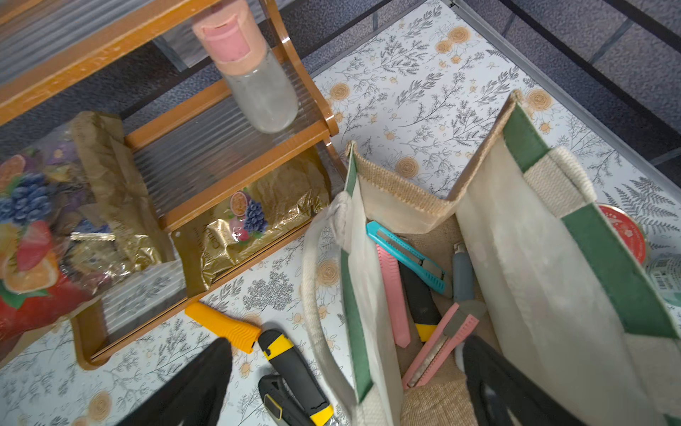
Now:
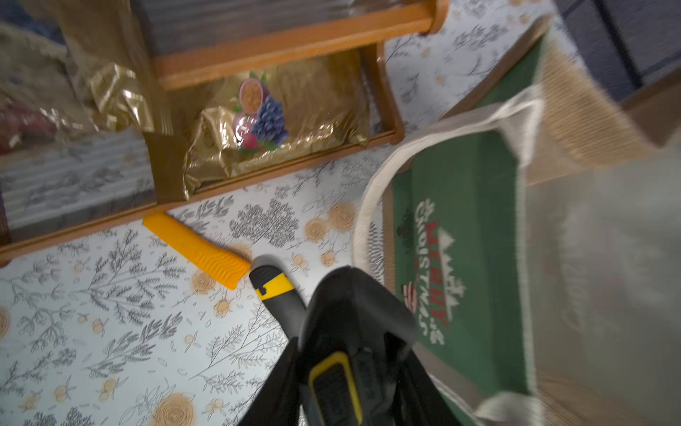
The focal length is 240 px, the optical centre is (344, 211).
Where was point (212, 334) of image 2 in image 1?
[240, 393]
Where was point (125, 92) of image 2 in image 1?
[141, 248]
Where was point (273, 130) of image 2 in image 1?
[257, 223]
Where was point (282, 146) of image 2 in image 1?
[265, 233]
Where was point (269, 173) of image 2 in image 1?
[262, 254]
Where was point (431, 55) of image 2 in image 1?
[378, 119]
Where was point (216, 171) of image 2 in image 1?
[225, 263]
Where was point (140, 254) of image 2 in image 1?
[186, 336]
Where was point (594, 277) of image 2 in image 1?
[526, 288]
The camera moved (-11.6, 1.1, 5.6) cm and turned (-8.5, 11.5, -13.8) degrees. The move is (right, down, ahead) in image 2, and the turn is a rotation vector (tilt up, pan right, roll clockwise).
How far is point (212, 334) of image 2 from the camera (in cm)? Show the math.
Match in image 1: (240, 393)
Lens distortion: small, but non-square pixels can throw off triangulation
Estimated depth ≈ 28.6 cm
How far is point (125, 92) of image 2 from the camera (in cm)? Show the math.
Match in image 1: (141, 248)
Lens distortion: small
Without the rotation = (141, 248) rotated by (8.5, -11.5, 13.8) degrees = (40, 149)
Parallax in x = 40 - 125 = -85 px
Pixels from centre = 40 - 344 = -304 px
Depth = (focal length · move right - pixels from centre · move ahead) / parallax = (240 · (-11.6) - (-304) · 5.6) / (-85) = (-2784 - (-1702.4)) / (-85) = -1081.6 / (-85) = 12.7 cm
